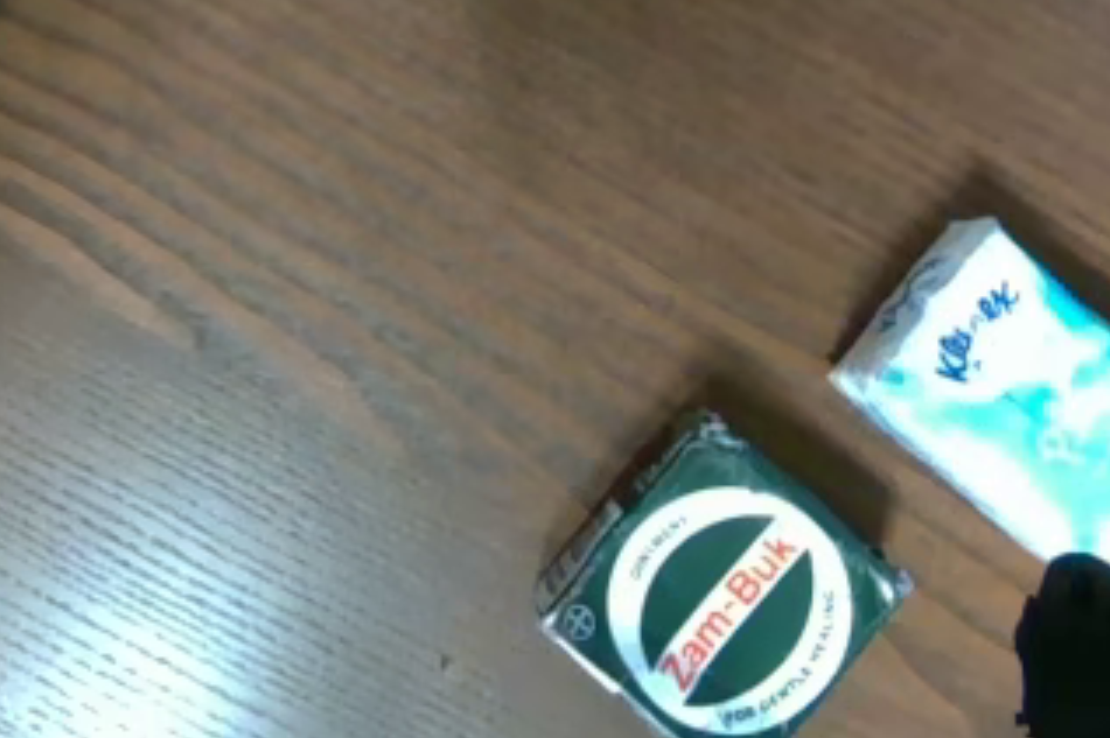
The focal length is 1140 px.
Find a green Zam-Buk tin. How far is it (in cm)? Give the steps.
Position in the image: (716, 599)
Edge pixels: (607, 503), (825, 695)
Apparent size = √((825 − 607)² + (695 − 503)²) = 290 px
Real size ≈ 6.5 cm
Distance from the camera = focal length × real size / apparent size = 1140 × 6.5 / 290 = 25.6 cm
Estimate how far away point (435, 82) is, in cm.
28.8
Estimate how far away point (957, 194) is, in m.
0.290
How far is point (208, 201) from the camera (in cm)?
28.6
